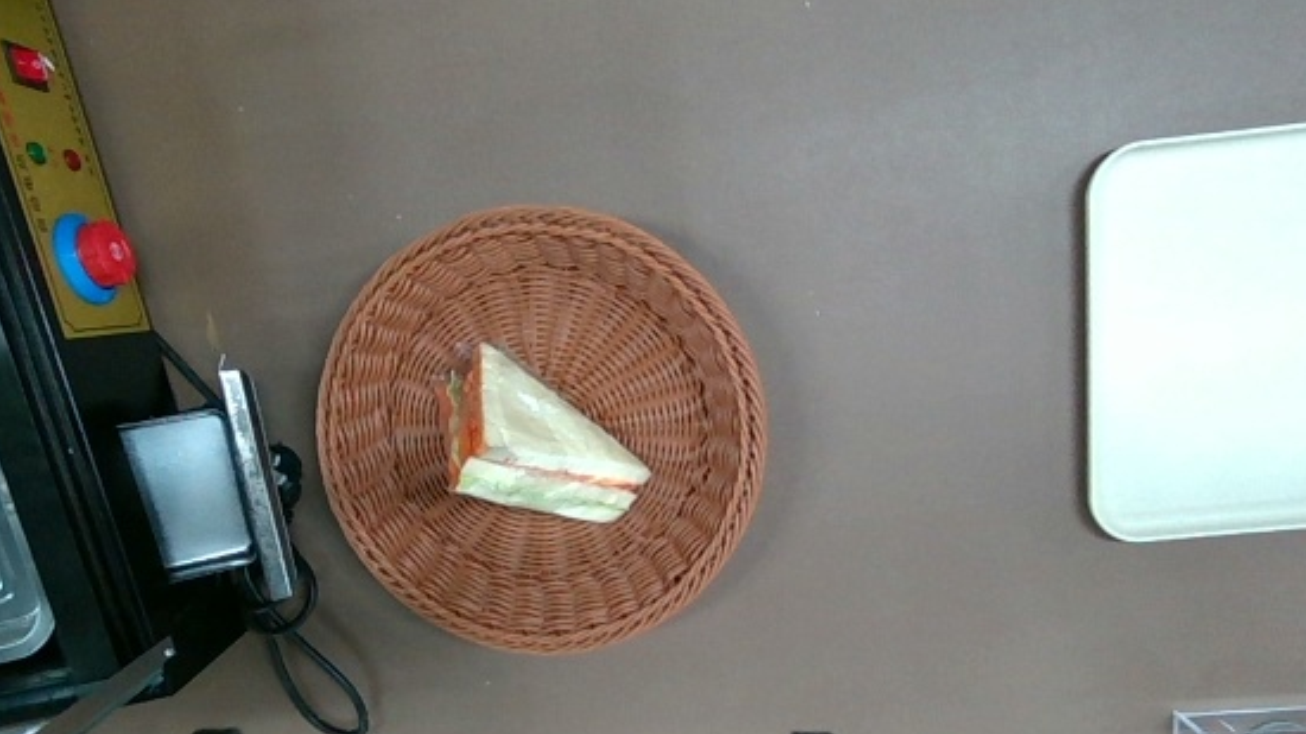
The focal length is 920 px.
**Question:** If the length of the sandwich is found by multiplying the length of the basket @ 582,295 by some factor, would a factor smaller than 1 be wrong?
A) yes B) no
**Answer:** B)

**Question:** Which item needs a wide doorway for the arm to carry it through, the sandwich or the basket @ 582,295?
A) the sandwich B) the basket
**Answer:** B)

